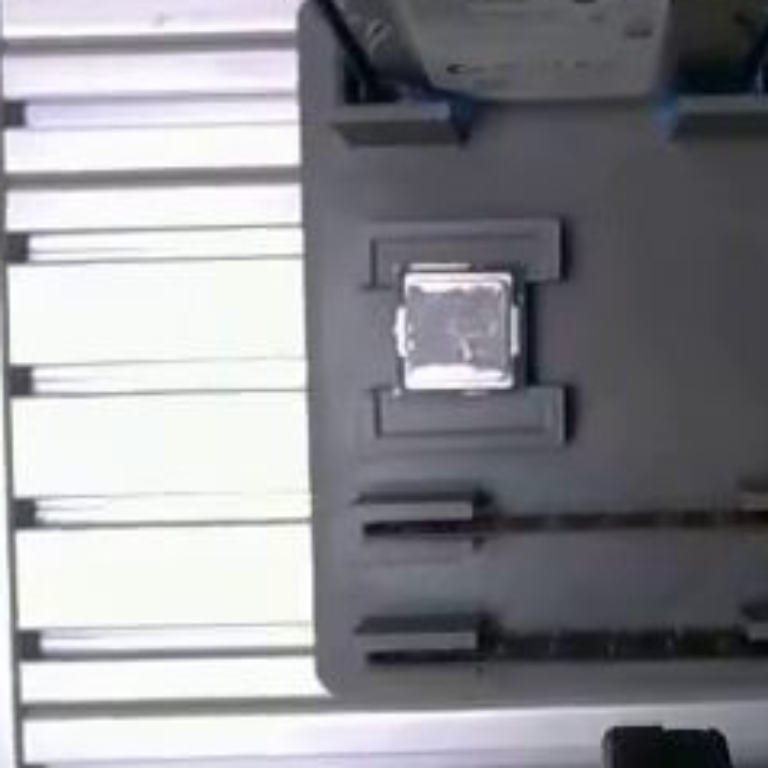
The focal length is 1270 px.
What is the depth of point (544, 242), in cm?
35.9
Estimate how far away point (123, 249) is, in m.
0.374
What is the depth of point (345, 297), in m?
0.365
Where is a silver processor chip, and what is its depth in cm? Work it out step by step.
Position in the image: (457, 313)
Edge pixels: (396, 329), (518, 329)
Apparent size = 518 - 396 = 122 px
True size ≈ 3.4 cm
Depth = focal length · true size / apparent size = 1270 · 3.4 / 122 = 35.4 cm
